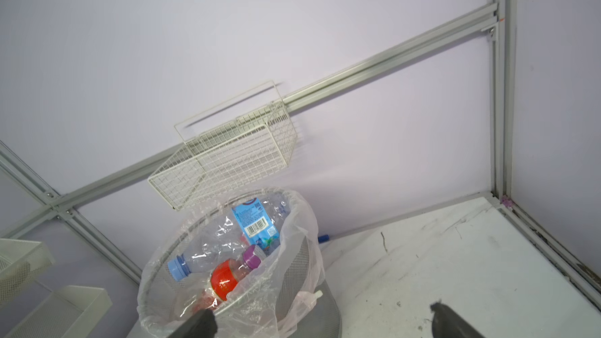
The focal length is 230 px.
Question: Ignoring left-right and up-down, how far ahead of the fingers along the gripper's axis is the purple cap at pixel (x=253, y=255)? Reply in plain English.
Answer: Around 18.7 cm forward.

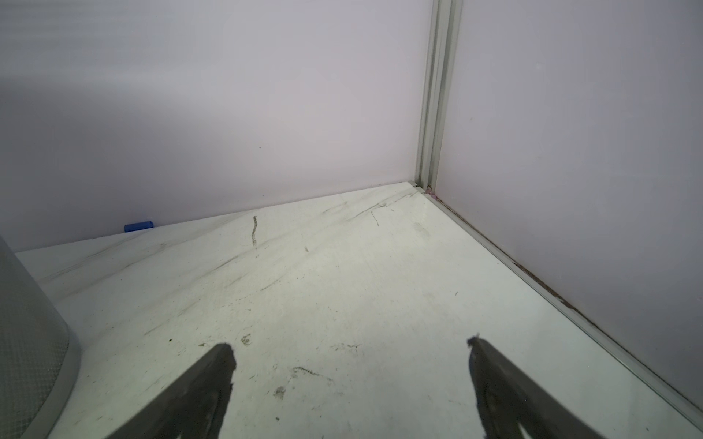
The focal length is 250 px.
Question: Ignoring left-right and up-down, how far ahead of the fingers along the gripper's axis is the small blue cylinder at pixel (x=147, y=224)? Reply in plain English.
Answer: Around 28.2 cm forward.

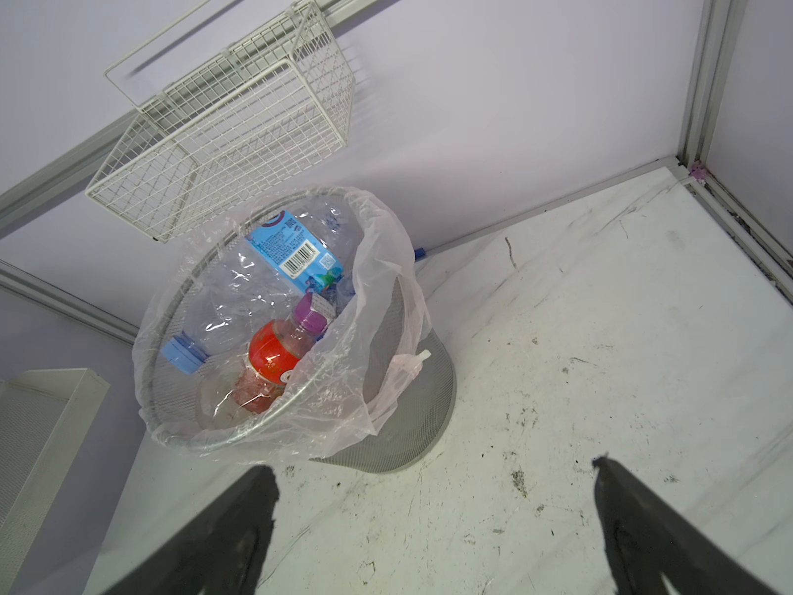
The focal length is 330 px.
Question: Ignoring left-right and up-down, how far ahead of the fingers along the gripper's axis is the bottle at pixel (x=239, y=391)? Reply in plain English.
Answer: Around 21.4 cm forward.

